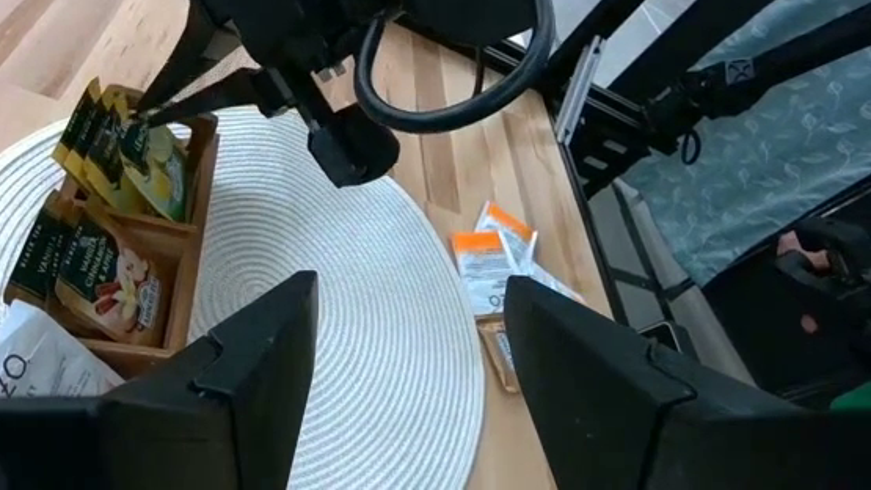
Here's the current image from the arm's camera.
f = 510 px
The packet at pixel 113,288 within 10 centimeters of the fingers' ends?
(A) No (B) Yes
A
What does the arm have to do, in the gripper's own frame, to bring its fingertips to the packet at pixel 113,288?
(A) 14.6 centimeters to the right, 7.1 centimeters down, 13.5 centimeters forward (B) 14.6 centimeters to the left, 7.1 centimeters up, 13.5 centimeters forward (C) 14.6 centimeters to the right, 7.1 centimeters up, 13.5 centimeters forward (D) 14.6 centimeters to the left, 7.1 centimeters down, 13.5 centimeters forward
D
